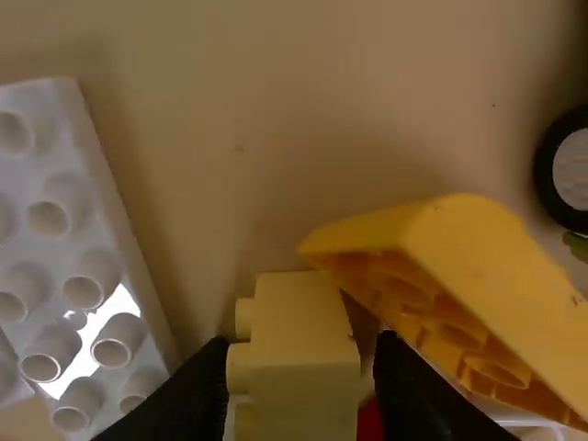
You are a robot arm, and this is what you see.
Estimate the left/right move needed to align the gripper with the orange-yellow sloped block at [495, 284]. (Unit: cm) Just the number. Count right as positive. +3.3
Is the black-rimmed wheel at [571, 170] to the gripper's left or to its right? right
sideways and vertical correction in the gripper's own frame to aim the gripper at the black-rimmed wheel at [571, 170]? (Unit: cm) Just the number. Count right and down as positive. +6.0, -4.8
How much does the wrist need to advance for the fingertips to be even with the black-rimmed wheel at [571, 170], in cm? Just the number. 0.7
